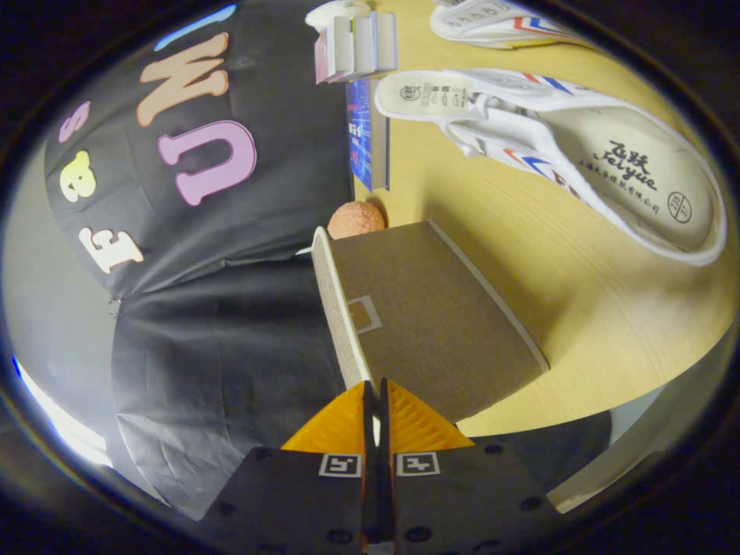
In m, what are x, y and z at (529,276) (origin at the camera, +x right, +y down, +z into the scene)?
(0.138, -0.003, 0.189)

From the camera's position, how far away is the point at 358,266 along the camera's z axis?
0.796 ft

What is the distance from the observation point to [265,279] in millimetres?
893

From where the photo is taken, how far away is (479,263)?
255 millimetres

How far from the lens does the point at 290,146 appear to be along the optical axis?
0.662 m

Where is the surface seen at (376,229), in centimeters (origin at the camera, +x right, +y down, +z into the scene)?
(1.3, -11.5, 51.5)

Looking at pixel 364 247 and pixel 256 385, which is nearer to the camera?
pixel 364 247

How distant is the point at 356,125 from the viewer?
0.416 m

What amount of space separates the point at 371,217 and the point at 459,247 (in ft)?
0.865

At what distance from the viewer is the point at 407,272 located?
23.7 cm

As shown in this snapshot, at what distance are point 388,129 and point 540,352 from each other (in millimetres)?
433

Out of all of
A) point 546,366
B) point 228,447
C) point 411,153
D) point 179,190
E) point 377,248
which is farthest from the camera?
point 179,190

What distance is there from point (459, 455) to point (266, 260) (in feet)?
3.334

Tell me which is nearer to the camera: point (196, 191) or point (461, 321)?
point (461, 321)

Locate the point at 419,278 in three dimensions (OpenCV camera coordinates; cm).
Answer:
(4.6, 0.1, 23.3)

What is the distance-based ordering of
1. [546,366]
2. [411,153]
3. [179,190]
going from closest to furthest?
[546,366] < [411,153] < [179,190]

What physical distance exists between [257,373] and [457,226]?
27.72 inches

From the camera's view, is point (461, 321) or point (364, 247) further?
point (364, 247)

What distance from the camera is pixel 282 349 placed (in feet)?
2.337

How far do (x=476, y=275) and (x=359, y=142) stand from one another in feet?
1.265

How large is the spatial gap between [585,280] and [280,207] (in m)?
0.876

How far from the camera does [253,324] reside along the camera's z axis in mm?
760

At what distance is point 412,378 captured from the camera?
164mm
